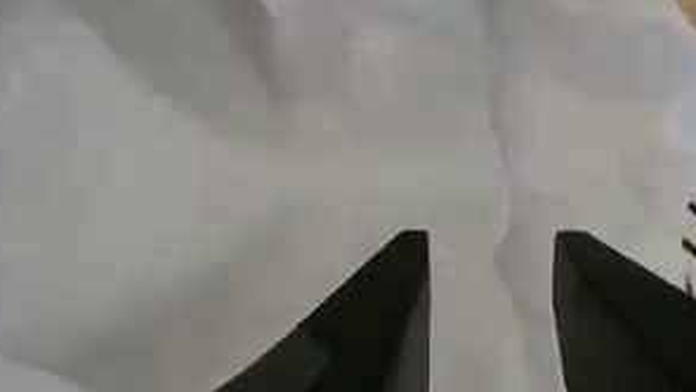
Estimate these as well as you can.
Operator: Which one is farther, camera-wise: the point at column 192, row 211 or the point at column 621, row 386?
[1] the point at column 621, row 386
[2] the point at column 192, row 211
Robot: [2]
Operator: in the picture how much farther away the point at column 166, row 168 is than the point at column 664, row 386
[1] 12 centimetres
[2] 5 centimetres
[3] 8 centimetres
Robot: [3]
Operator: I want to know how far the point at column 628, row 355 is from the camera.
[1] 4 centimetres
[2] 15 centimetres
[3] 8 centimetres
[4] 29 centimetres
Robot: [3]
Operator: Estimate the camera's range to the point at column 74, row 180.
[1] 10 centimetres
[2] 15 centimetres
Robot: [2]
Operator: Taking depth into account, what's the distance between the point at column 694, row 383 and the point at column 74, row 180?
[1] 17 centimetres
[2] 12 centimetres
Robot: [2]
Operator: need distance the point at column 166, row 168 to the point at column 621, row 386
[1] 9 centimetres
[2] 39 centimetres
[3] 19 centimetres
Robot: [1]
